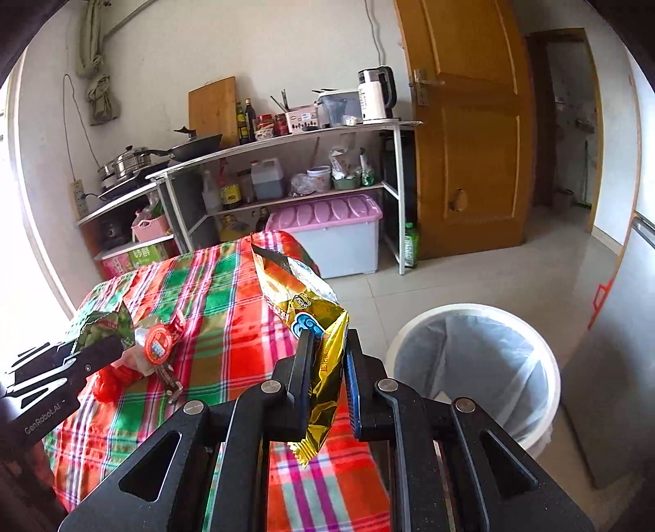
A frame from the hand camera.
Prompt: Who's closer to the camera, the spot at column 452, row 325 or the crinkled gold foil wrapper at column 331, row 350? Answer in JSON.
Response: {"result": "crinkled gold foil wrapper at column 331, row 350"}

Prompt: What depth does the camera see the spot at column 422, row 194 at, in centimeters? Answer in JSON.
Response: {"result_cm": 109.9}

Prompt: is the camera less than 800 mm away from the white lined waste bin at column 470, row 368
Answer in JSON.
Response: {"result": true}

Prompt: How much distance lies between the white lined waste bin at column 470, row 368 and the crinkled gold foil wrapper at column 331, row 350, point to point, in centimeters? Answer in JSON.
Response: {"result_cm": 36.7}

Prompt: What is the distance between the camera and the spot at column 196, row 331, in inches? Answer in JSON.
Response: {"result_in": 12.1}

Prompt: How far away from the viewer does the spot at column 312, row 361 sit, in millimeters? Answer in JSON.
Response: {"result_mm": 91}

